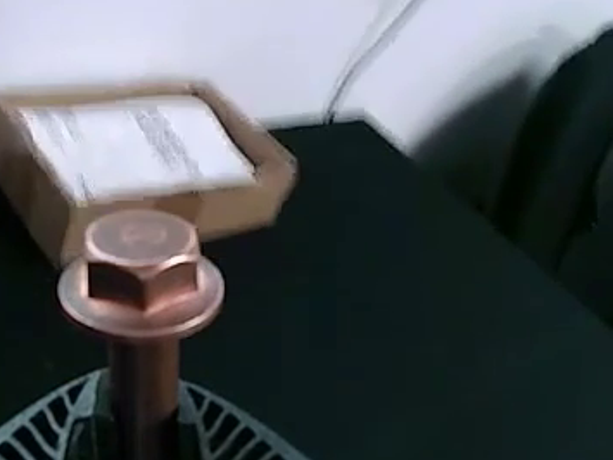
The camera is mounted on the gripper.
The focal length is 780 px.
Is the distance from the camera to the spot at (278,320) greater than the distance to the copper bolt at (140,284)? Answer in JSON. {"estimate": true}
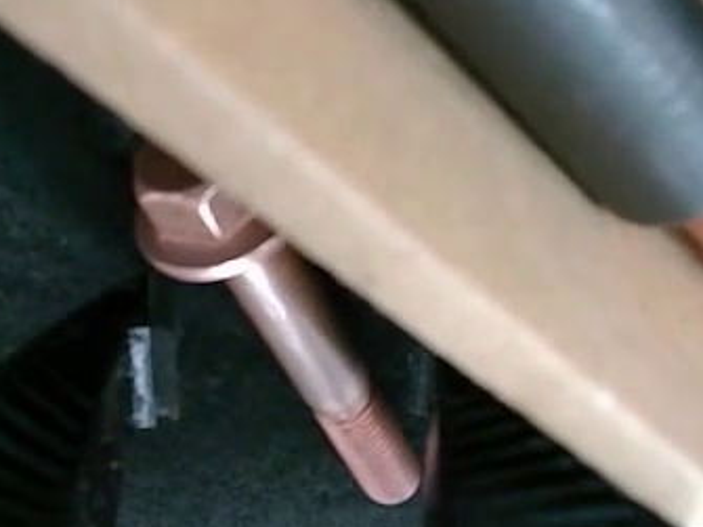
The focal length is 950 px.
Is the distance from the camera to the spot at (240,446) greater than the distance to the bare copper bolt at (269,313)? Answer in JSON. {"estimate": true}
